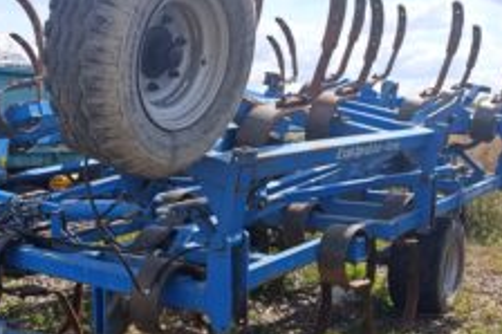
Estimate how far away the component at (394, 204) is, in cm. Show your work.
Edges: (381, 204), (412, 204)
Actual size ~ 23.0 cm
Size in pixels = 412 - 381 = 31 px
Focal length ~ 600 px
Depth = focal length * actual size / size in pixels = 600 * 23.0 / 31 = 445.2 cm
